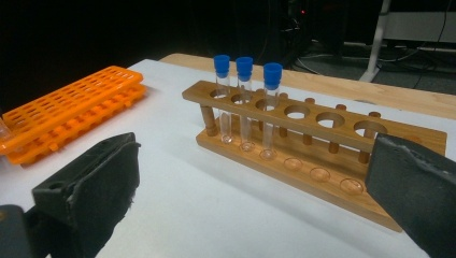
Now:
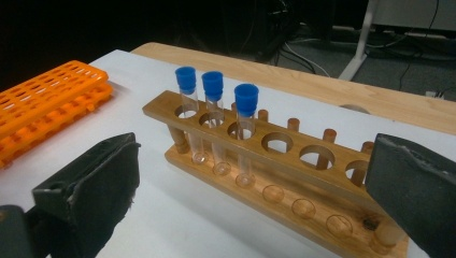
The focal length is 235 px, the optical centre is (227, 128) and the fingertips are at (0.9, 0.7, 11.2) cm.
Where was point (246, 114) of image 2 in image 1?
[272, 87]
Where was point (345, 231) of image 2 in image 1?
[357, 191]
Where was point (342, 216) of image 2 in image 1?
[354, 179]
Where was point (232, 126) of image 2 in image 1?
[259, 102]
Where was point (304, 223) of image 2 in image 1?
[321, 184]
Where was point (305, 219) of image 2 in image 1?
[322, 182]
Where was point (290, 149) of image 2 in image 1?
[308, 115]
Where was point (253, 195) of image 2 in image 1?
[275, 165]
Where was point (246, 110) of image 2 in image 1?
[272, 83]
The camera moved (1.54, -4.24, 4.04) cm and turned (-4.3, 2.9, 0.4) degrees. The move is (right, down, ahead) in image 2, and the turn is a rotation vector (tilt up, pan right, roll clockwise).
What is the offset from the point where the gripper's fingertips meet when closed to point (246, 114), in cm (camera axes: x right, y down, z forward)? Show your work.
In image 1: (272, 87)
Lens distortion: small
Corrected for the turn = (272, 87) rotated by (4.3, -2.9, -0.4) degrees = (260, 69)
Parallax in y = 69 − 114 = -45 px
Pixels from centre = 69 − 128 = -59 px
Depth = (focal length × move down − pixels from centre × move ahead) ÷ parallax = (235 × (-4.24) − (-59) × 4.04) ÷ (-45) = (-996.4 − (-238.36)) ÷ (-45) = -758.04 ÷ (-45) = 16.8 cm
Right of the camera = (x − centre x) × depth ÷ focal length = (246 − 227) × 16.8 ÷ 235 = 1.4 cm
Down from the camera = (y − centre y) × depth ÷ focal length = (114 − 128) × 16.8 ÷ 235 = -1.0 cm
Offset = (right, down, depth) − fingertips = (1.4, -1.0, 16.8) − (0.9, 0.7, 11.2) = (0.5, -1.7, 5.6) cm
Between the fingers? no
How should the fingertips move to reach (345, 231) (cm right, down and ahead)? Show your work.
In image 1: (357, 191)
Lens distortion: small
Corrected for the turn = (357, 191) rotated by (4.3, -2.9, -0.4) degrees = (340, 170)
Parallax in y = 170 − 231 = -61 px
Pixels from centre = 170 − 128 = 42 px
Depth = (focal length × move down − pixels from centre × move ahead) ÷ parallax = (235 × (-4.24) − 42 × 4.04) ÷ (-61) = (-996.4 − 169.68) ÷ (-61) = -1166.08 ÷ (-61) = 19.1 cm
Right of the camera ≈ 9.7 cm
Down from the camera ≈ 8.5 cm
Offset = (right, down, depth) − fingertips = (9.7, 8.5, 19.1) − (0.9, 0.7, 11.2) = (8.8, 7.8, 7.9) cm
Between the fingers? no
